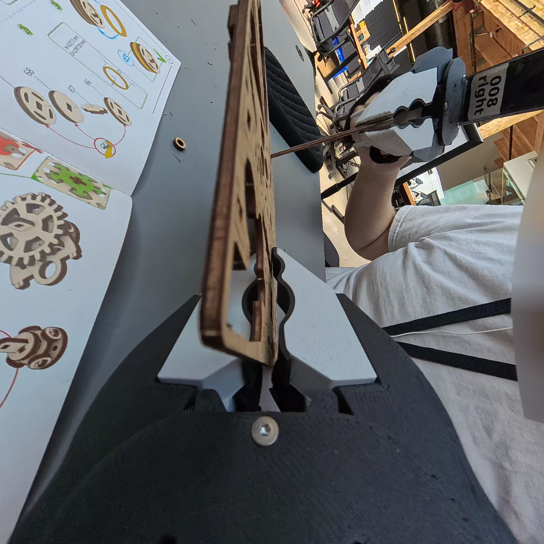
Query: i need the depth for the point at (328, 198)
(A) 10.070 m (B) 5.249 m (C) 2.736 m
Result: C
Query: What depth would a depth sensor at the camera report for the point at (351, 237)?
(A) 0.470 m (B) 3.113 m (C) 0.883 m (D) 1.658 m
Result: A
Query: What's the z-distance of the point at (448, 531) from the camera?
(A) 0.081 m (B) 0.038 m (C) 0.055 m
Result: B
